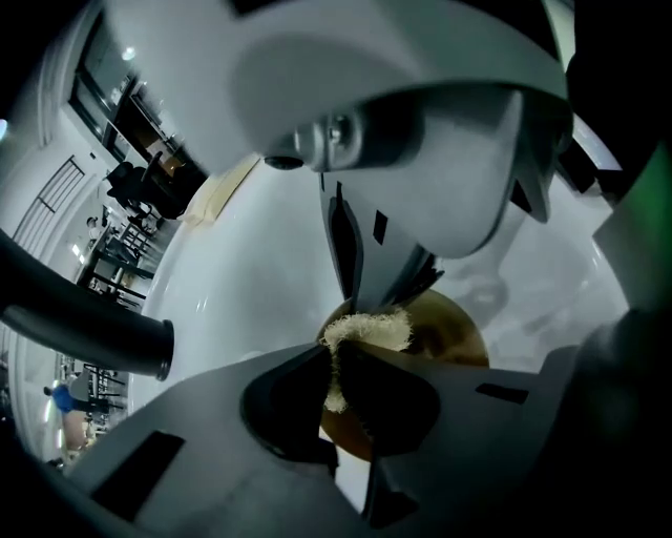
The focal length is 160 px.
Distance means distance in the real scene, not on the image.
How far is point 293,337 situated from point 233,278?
0.198ft

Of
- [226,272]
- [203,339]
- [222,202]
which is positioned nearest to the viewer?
[203,339]

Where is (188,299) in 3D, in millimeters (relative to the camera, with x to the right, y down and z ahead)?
(-101, 23, 86)

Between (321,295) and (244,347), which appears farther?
(321,295)

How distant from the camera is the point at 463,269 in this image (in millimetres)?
125

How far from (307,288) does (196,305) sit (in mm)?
85

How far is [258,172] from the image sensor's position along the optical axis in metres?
0.15

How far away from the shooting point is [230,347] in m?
0.08

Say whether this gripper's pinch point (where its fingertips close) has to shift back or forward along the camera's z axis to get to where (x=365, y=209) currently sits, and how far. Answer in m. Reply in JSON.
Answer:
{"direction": "back", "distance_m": 0.043}

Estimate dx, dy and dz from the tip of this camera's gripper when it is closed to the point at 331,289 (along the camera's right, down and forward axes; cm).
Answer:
(-1.1, -3.1, 4.1)

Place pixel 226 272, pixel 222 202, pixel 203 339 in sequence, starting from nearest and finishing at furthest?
pixel 203 339
pixel 226 272
pixel 222 202

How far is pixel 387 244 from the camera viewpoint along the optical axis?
2.44 inches

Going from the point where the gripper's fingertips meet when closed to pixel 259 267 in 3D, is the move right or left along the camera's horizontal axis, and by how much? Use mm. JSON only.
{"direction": "left", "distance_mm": 63}

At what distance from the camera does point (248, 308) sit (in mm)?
94

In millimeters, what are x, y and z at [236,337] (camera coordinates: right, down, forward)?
(-58, 43, 81)

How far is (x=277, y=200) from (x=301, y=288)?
8.0cm

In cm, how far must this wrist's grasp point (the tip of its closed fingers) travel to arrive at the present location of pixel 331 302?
4.4

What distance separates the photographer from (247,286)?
9.9cm

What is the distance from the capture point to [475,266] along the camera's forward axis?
0.12m

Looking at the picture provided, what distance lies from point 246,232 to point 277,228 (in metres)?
0.03

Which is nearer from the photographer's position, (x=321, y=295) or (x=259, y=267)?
(x=259, y=267)

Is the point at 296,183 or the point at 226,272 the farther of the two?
the point at 296,183

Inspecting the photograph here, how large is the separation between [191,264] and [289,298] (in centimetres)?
8.6

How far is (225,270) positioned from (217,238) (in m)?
0.04

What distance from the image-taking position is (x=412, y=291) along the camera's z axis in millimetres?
78

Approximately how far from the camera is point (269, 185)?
13.6cm

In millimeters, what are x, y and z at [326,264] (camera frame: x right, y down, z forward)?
(-8, -2, 151)
